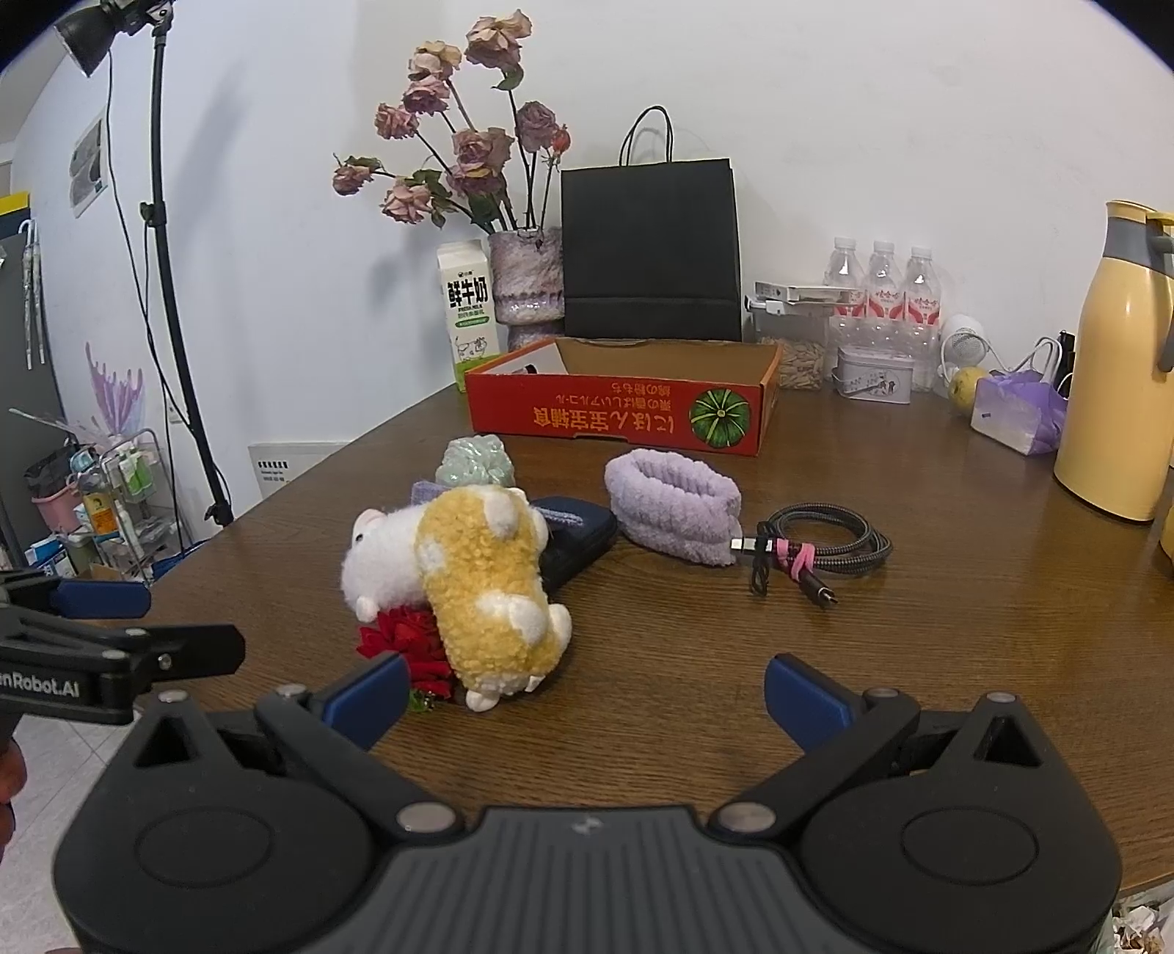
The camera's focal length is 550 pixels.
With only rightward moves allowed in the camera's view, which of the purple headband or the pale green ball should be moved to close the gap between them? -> the pale green ball
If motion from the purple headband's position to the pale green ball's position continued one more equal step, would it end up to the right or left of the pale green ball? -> left
